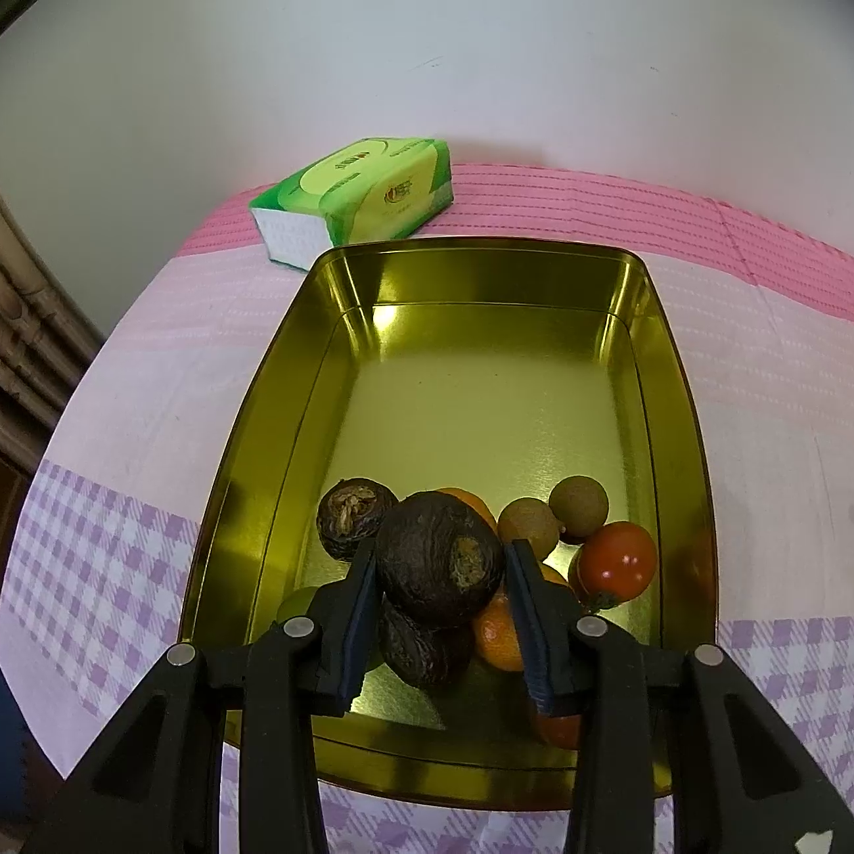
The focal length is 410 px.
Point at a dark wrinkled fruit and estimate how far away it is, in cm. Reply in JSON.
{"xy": [438, 556], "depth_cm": 10.0}
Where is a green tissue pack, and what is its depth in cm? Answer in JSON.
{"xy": [376, 188], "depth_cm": 22.6}
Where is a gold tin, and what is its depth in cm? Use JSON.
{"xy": [496, 368], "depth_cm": 20.6}
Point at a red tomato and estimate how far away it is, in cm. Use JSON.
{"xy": [613, 567], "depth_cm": 12.8}
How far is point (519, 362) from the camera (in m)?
0.207
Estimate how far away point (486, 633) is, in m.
0.120
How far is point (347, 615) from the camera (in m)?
0.079
